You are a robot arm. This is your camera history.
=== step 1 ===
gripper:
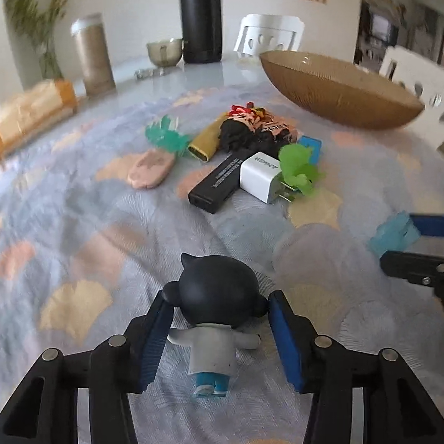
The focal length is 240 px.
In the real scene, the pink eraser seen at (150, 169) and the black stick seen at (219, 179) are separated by six centimetres, point to point.
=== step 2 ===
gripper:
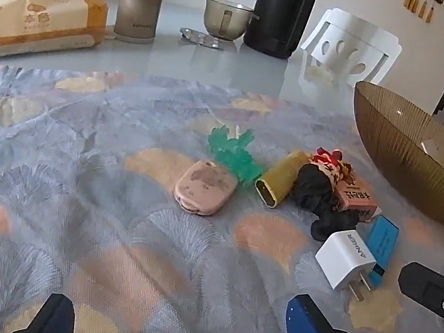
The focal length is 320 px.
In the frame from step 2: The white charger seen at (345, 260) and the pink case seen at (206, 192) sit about ten centimetres from each other.
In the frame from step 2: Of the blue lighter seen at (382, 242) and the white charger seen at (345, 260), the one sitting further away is the blue lighter.
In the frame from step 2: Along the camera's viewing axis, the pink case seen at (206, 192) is twenty-one centimetres out.
